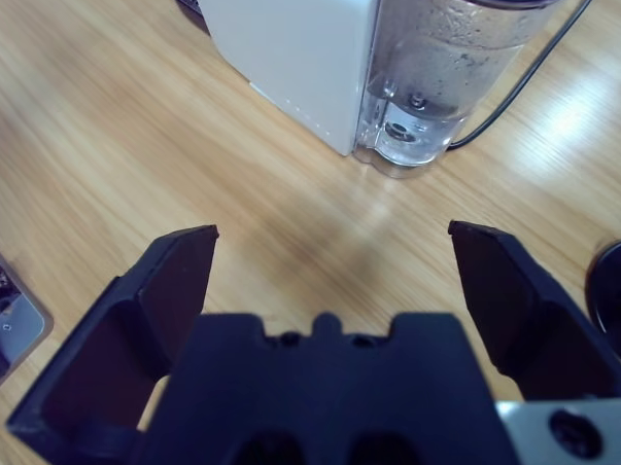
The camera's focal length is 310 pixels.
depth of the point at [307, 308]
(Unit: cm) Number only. 25.0
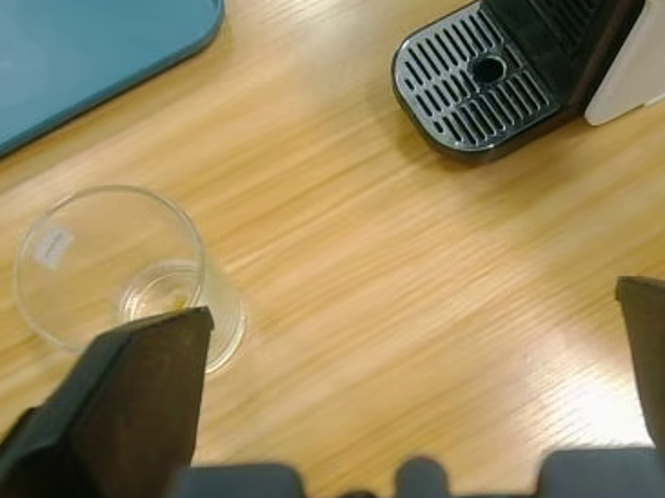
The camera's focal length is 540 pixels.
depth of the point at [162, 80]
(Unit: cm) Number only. 36.1
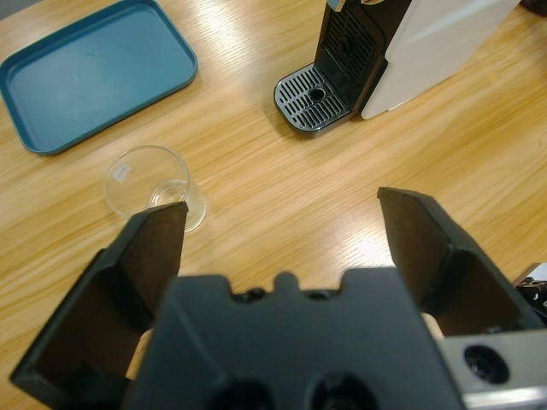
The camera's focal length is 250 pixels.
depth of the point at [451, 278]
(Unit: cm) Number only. 7.7
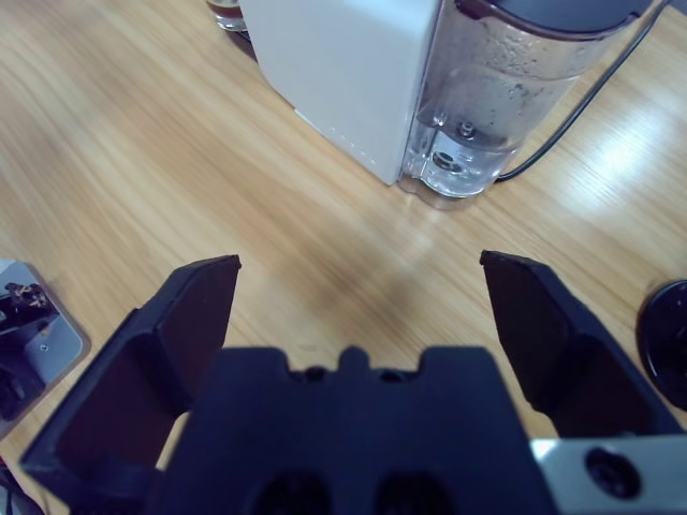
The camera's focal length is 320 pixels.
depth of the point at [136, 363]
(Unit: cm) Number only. 7.0
